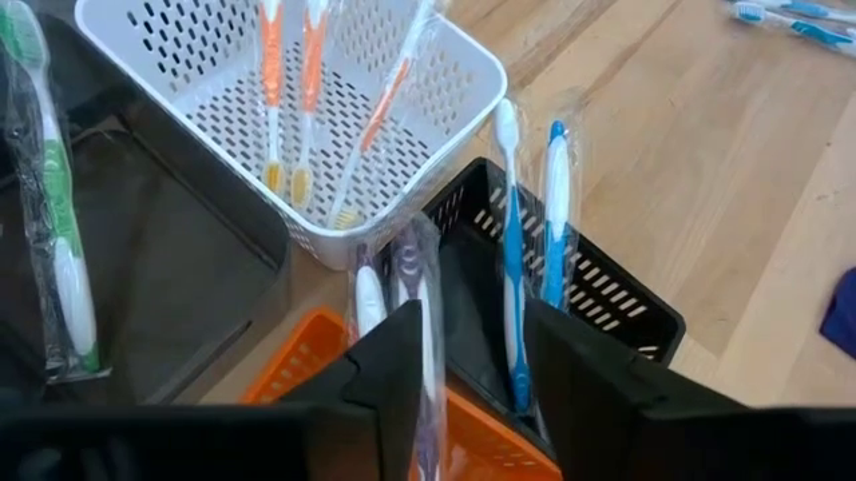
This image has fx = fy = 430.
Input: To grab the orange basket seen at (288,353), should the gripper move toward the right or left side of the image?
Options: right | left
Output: left
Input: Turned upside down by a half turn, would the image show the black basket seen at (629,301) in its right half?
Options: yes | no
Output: no
